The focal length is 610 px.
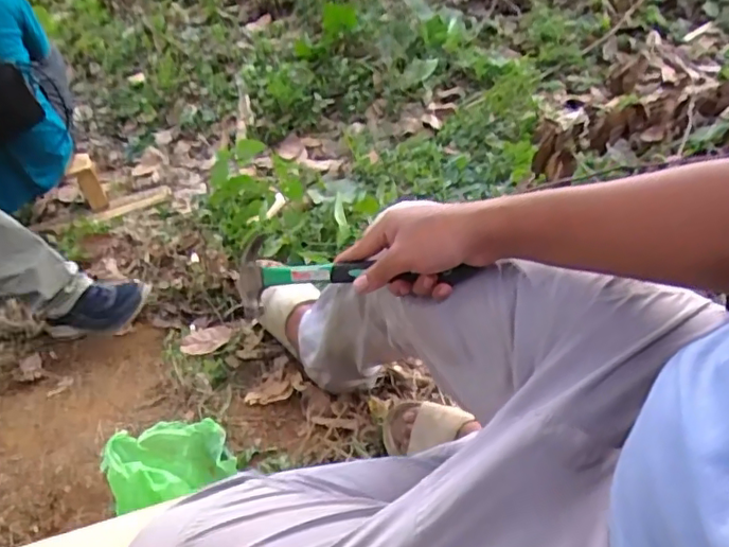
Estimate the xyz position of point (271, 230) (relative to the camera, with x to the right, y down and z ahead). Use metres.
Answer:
(-0.217, -0.100, 1.428)

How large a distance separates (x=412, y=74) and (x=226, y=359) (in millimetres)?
1386

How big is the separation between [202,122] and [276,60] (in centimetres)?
40.7

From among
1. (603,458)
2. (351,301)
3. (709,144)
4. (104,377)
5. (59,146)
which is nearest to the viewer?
(603,458)

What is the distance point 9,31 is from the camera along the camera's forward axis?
154.3 cm

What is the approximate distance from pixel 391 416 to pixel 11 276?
2.821 ft

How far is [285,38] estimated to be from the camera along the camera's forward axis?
248.1 centimetres

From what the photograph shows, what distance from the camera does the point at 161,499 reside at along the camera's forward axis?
70.2 cm

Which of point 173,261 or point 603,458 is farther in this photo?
point 173,261

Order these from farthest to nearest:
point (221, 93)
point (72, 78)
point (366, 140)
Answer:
1. point (72, 78)
2. point (221, 93)
3. point (366, 140)

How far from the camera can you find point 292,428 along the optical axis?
3.278 ft

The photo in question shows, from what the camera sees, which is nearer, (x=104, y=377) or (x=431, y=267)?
(x=431, y=267)

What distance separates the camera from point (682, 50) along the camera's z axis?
244.0 centimetres

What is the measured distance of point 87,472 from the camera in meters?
0.931

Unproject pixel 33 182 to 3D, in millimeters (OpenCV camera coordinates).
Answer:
(-889, -243, 1614)

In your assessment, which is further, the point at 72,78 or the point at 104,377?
the point at 72,78

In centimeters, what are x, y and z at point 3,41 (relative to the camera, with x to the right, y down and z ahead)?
(-91.9, -59.0, 152.9)

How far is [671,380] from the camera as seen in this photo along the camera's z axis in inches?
15.34

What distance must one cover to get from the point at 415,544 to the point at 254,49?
7.918 ft

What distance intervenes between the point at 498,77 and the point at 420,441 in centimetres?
156.9

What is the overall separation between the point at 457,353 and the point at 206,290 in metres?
0.915

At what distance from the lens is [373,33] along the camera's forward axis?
7.370ft

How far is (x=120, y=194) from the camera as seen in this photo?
191.6 cm
